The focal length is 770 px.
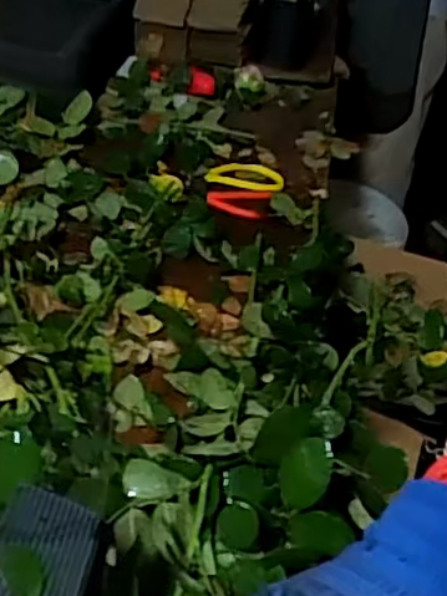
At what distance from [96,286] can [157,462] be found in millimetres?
240

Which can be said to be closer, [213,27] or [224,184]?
[224,184]

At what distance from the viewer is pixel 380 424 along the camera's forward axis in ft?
3.353

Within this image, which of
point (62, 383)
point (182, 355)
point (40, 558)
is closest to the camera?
point (40, 558)

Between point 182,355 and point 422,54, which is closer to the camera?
point 182,355

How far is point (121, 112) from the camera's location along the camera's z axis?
107.1 centimetres

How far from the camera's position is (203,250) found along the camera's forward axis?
855 mm

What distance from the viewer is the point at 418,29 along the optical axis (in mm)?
1738

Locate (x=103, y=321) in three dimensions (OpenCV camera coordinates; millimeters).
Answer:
(-116, 23, 751)

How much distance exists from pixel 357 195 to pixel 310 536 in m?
1.417

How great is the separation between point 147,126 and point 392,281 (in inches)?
17.89

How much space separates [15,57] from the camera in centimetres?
106.5

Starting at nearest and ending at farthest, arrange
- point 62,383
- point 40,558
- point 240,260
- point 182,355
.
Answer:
point 40,558 → point 62,383 → point 182,355 → point 240,260

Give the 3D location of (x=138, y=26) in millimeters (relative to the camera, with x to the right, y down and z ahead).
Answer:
(-129, -414, 1166)

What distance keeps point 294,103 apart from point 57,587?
932mm

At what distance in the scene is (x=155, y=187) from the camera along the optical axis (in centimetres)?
92.6

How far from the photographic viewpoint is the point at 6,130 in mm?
975

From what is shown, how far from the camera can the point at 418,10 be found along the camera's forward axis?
1.693 meters

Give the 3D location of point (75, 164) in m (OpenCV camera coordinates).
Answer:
(-0.181, -0.163, 0.938)

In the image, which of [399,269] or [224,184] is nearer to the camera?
[224,184]

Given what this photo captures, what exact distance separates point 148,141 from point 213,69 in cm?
22.6

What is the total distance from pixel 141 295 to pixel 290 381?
185 mm

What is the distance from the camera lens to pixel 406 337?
1.131 meters
